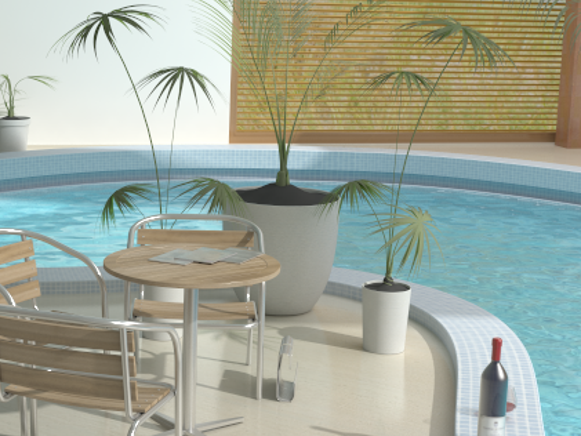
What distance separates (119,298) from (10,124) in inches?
228

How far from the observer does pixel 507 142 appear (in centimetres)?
1484

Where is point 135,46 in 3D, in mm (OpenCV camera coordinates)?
(-1677, -1863, 13162)

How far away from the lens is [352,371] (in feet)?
19.3

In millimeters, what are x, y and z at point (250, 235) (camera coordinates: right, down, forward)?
(-188, 80, 5699)

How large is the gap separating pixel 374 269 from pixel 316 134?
5.18 metres

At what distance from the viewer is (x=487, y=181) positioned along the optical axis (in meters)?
12.8

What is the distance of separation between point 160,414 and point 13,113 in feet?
26.1

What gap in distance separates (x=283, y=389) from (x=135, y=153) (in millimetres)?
7318

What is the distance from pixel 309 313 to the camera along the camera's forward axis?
22.6 feet

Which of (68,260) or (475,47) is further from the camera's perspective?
(68,260)

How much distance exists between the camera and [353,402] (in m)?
5.46

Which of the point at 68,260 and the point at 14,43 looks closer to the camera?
the point at 68,260

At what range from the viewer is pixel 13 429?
4929mm

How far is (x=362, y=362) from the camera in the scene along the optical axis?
604 cm

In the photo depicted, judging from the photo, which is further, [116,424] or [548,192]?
[548,192]

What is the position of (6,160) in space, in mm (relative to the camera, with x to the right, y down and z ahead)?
(-2740, -552, 11646)

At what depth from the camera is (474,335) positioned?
20.7 feet

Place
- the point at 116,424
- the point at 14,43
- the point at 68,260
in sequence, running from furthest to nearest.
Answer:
the point at 14,43, the point at 68,260, the point at 116,424

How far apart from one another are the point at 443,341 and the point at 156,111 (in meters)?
7.53

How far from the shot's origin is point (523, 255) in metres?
9.83

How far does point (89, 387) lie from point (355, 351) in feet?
7.66

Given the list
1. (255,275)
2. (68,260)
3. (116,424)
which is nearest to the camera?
(255,275)
